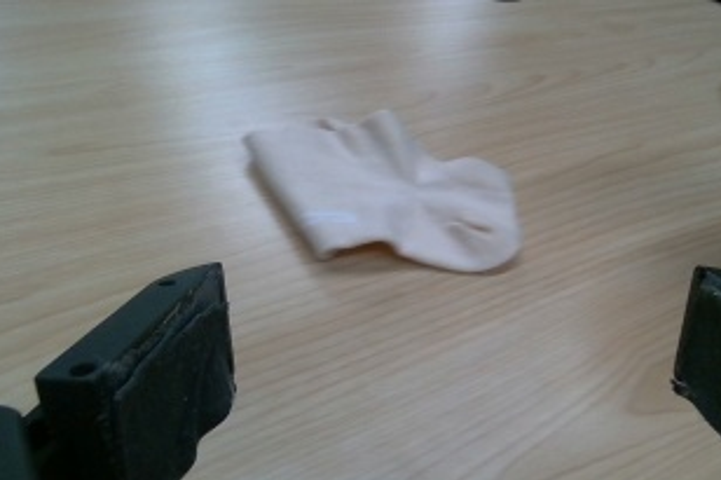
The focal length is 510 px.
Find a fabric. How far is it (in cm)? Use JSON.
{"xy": [364, 190], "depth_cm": 22.3}
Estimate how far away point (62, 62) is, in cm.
29.9
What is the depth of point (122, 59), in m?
0.309
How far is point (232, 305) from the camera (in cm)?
18.6
